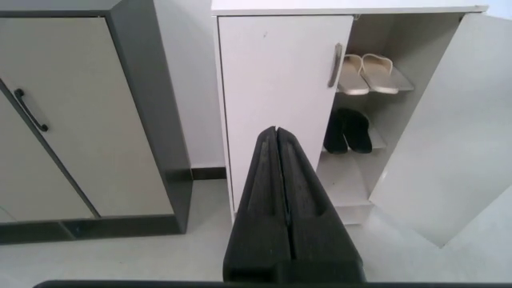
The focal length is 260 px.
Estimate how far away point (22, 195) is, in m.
0.790
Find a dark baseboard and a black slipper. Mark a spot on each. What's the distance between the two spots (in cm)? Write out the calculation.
Dark baseboard: pixel (209, 173), depth ≈ 116.8 cm
Black slipper: pixel (356, 124), depth ≈ 86.5 cm
Offset across the image ≈ 56.8 cm
Depth offset = 116.8 − 86.5 = 30.3 cm
Distance = √(offset across the image² + depth offset²) = √(56.8² + 30.3²) = 64.4 cm
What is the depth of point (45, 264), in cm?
93.0
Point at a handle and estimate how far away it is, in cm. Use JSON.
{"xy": [18, 92], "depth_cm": 54.9}
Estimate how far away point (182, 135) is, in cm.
98.1
